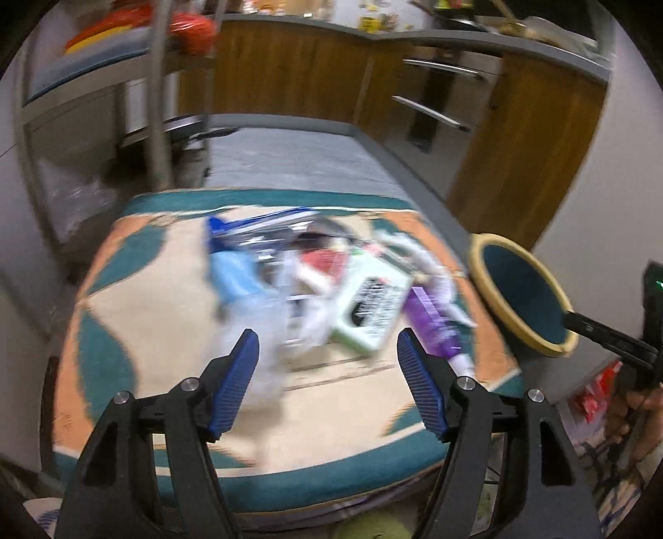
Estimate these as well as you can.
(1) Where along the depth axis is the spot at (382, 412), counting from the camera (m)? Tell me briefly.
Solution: From the lens, the spot at (382, 412) is about 0.186 meters away.
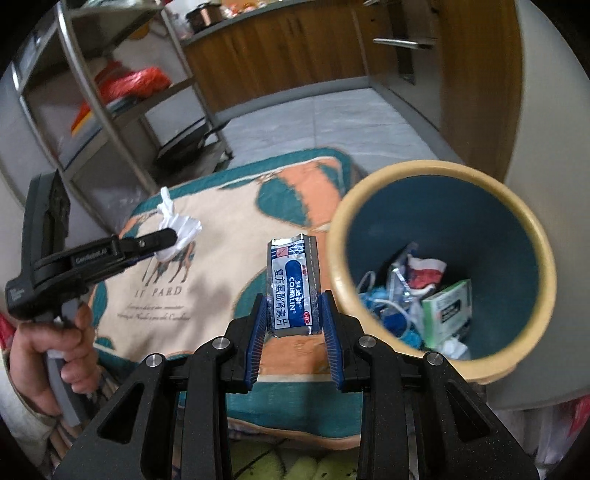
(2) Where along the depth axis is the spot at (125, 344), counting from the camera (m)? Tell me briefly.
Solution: From the lens, the spot at (125, 344) is about 0.230 meters away.
